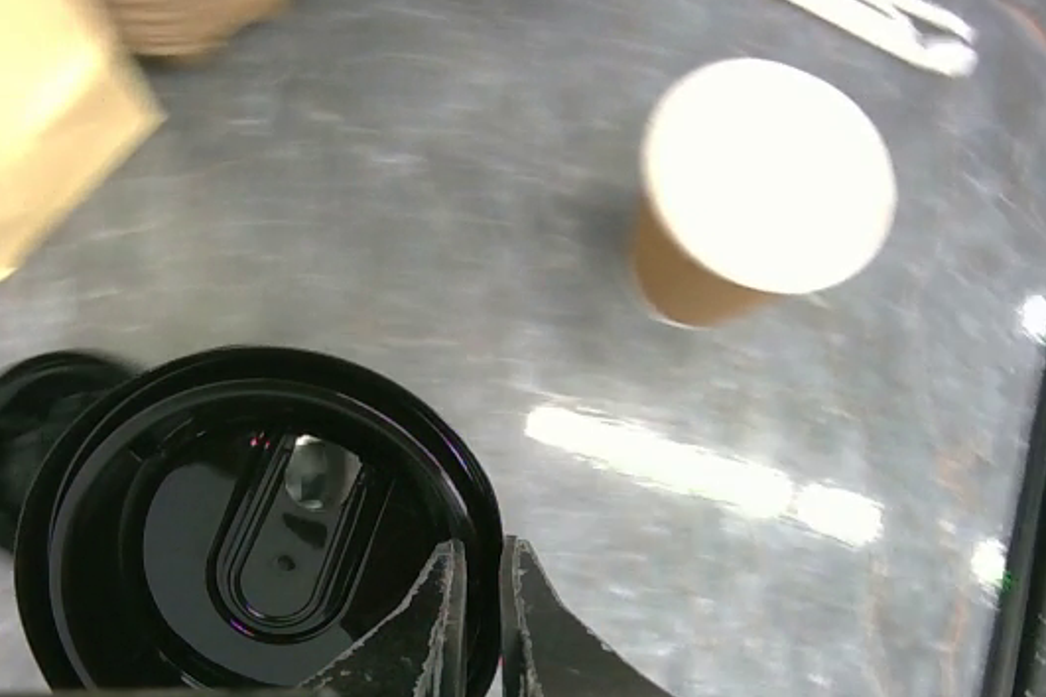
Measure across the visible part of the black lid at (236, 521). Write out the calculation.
Physical size: about 8.6 cm
Edge pixels: (25, 509), (501, 538)
Size in pixels = sqrt((501 - 25)^2 + (538 - 509)^2) = 477 px
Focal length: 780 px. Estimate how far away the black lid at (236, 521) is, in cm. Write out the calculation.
Distance from the camera = focal length * physical size / size in pixels = 780 * 8.6 / 477 = 14.1 cm
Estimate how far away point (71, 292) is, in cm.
33.9
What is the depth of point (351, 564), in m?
0.158
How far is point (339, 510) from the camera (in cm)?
15.4
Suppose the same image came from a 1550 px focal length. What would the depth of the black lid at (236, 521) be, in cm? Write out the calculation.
Distance from the camera = focal length * physical size / size in pixels = 1550 * 8.6 / 477 = 27.9 cm
